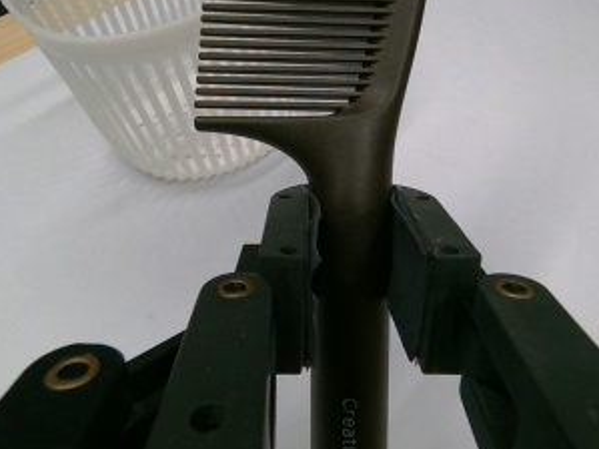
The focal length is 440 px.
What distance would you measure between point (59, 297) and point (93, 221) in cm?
4.2

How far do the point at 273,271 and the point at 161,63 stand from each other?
0.123 meters

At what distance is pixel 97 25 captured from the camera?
22.0cm

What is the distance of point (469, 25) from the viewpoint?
0.979 feet

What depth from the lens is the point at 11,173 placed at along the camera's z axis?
24.9 centimetres

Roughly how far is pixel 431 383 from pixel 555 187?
126 millimetres

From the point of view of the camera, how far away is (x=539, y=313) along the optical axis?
65mm

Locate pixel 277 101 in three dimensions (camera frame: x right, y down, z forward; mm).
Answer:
(-4, -25, 89)

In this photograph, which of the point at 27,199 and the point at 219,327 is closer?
the point at 219,327

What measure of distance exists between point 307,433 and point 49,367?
4.97 inches

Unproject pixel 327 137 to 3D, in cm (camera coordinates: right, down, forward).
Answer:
(0.6, -1.8, 8.8)

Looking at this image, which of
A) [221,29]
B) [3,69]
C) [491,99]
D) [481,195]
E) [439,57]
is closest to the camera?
[221,29]

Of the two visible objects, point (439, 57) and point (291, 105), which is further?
point (439, 57)

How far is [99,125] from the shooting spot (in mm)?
214

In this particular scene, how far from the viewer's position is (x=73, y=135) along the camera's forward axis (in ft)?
0.862

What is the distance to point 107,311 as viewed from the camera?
0.199 meters

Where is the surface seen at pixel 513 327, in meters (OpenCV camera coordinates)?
(0.031, 0.015, 0.061)

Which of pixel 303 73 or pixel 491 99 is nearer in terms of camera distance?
pixel 303 73

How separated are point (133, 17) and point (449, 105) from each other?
0.184 meters

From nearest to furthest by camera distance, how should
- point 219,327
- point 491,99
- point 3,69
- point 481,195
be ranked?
point 219,327
point 481,195
point 491,99
point 3,69

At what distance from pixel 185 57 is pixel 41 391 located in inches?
5.48

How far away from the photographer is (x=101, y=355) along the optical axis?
0.064 m

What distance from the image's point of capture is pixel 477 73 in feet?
0.889
